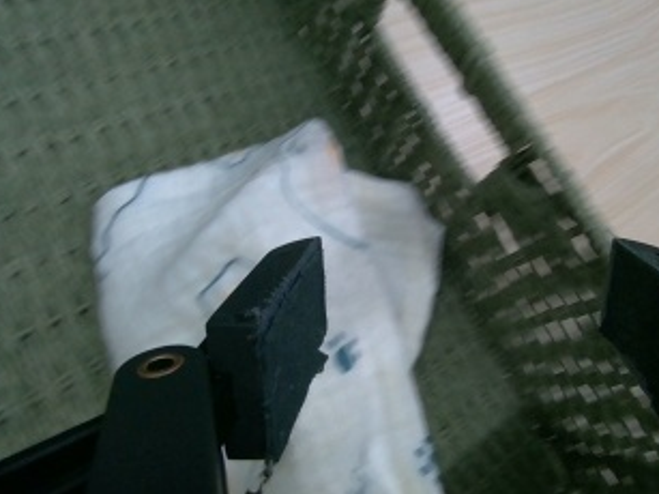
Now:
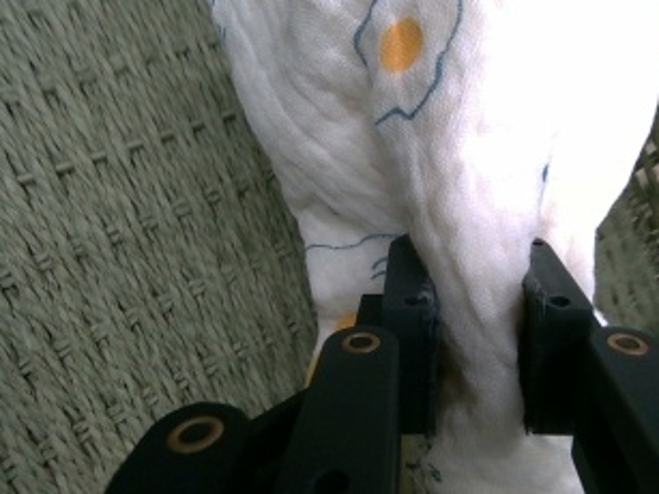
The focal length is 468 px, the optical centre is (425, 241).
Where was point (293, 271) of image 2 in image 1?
hidden
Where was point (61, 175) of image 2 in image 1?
out of view
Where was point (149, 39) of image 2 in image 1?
[41, 247]
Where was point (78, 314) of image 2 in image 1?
out of view
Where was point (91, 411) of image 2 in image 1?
out of view
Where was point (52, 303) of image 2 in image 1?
out of view
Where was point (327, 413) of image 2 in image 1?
on the gripper
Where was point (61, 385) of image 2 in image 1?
out of view
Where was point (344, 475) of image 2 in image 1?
on the gripper
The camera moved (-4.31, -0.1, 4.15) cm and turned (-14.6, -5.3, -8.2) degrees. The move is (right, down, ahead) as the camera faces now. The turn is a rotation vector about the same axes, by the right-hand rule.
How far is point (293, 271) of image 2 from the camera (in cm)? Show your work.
Match in image 1: hidden, so can't triangulate
Estimated depth ~ 16.1 cm
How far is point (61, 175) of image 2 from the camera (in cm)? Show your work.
Match in image 1: out of view, so can't triangulate
Estimated depth ~ 14.4 cm
